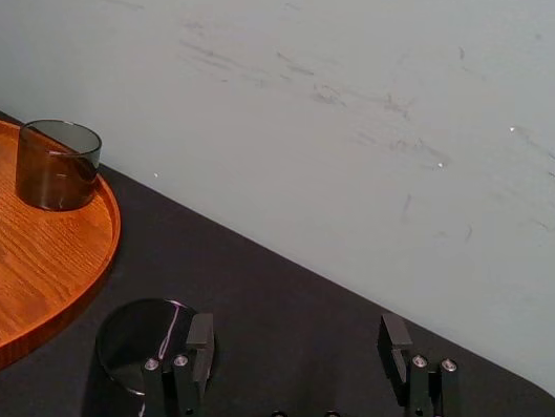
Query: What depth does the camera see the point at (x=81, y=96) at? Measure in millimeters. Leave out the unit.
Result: 458
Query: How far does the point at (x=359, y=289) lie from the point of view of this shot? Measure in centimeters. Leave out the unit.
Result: 43.4
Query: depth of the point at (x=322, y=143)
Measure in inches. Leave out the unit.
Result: 15.5
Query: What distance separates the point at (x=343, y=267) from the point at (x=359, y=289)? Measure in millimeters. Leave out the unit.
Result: 29
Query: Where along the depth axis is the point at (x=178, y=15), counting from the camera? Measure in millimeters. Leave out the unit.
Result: 393
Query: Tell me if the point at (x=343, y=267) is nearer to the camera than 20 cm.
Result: nope
